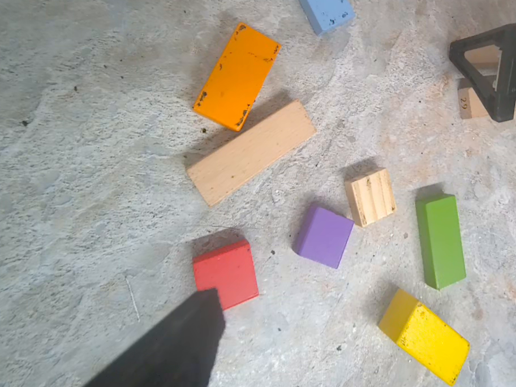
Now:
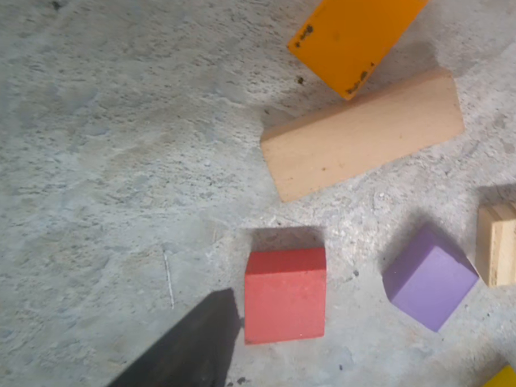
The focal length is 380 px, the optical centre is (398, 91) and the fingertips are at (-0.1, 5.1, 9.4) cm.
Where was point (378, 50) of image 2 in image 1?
[250, 96]
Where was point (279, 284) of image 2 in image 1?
[219, 276]
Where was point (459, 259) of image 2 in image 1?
[340, 216]
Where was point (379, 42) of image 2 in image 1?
[250, 92]
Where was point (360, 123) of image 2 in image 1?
[249, 141]
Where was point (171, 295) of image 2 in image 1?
[136, 310]
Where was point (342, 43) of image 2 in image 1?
[226, 97]
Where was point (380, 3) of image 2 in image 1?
[244, 69]
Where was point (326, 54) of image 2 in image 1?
[218, 105]
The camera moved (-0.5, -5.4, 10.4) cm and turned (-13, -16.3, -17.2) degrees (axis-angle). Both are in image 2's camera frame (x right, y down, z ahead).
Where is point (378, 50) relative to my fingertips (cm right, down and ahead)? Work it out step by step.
In image 1: (250, 96)
Lens distortion: small
With the camera's turn undone = (250, 96) rotated by (13, 16.3, 17.2) degrees = (379, -16)
Shift in y = -16 − 50 = -66 px
Pixels from centre = -16 − 91 = -107 px
Depth = (focal length × move down − pixels from centre × move ahead) ÷ shift = (380 × (-5.4) − (-107) × 10.4) ÷ (-66) = (-2052 − (-1112.8)) ÷ (-66) = -939.2 ÷ (-66) = 14.2 cm
Right of the camera = (x − centre x) × depth ÷ focal length = (378 − 398) × 14.2 ÷ 380 = -0.7 cm
Down from the camera = (y − centre y) × depth ÷ focal length = (50 − 91) × 14.2 ÷ 380 = -1.5 cm
From the fingertips = (right, down, depth) − fingertips = (-0.7, -1.5, 14.2) − (-0.1, 5.1, 9.4) = (-0.6, -6.6, 4.8) cm
Between the fingers? no
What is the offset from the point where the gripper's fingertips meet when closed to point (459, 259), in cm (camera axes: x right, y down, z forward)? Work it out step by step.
In image 1: (340, 216)
Lens distortion: small
With the camera's turn undone = (340, 216) rotated by (13, 16.3, 17.2) degrees = (428, 120)
Shift in y = 120 − 259 = -139 px
Pixels from centre = 120 − 91 = 29 px
Depth = (focal length × move down − pixels from centre × move ahead) ÷ shift = (380 × (-5.4) − 29 × 10.4) ÷ (-139) = (-2052 − 301.6) ÷ (-139) = -2353.6 ÷ (-139) = 16.9 cm
Right of the camera ≈ 2.7 cm
Down from the camera ≈ 7.0 cm
From the fingertips = (right, down, depth) − fingertips = (2.7, 7.0, 16.9) − (-0.1, 5.1, 9.4) = (2.8, 1.9, 7.5) cm
Between the fingers? no
